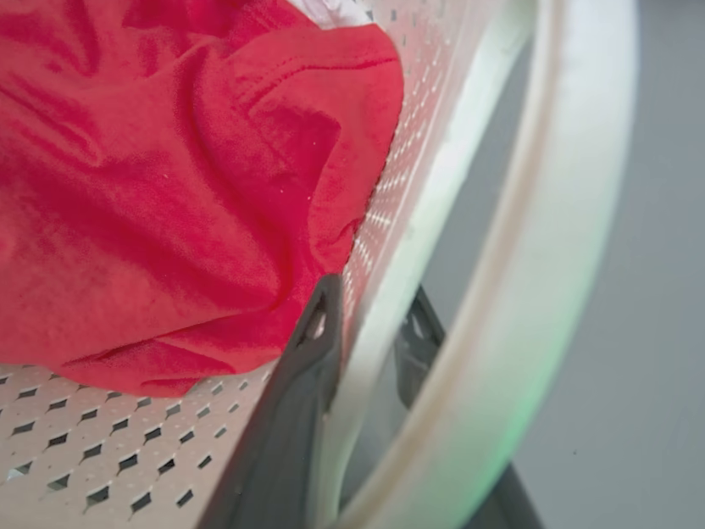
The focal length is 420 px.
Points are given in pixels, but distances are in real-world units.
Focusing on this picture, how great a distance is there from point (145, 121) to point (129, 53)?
0.157 feet

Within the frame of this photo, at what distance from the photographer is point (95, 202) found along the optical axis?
168 millimetres

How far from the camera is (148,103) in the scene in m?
0.169

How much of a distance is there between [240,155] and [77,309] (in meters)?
0.089

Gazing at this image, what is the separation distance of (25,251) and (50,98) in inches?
2.57

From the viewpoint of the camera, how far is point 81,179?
166 mm

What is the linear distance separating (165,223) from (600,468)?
0.803 ft

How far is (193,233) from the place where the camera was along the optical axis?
0.565 ft

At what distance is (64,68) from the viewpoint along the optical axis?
184mm

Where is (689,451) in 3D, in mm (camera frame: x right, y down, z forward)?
(182, 101, 216)

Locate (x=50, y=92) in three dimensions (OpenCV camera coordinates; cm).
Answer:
(-12.7, -7.2, 17.2)

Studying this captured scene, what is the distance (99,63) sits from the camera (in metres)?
0.188

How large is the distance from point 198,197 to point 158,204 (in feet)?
0.053

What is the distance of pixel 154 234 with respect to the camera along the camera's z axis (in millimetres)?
170

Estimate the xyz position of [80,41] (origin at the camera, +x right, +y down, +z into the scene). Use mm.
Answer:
(-124, -102, 187)

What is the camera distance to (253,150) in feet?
0.576

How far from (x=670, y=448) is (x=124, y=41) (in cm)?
34.3

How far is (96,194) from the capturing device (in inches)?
6.58
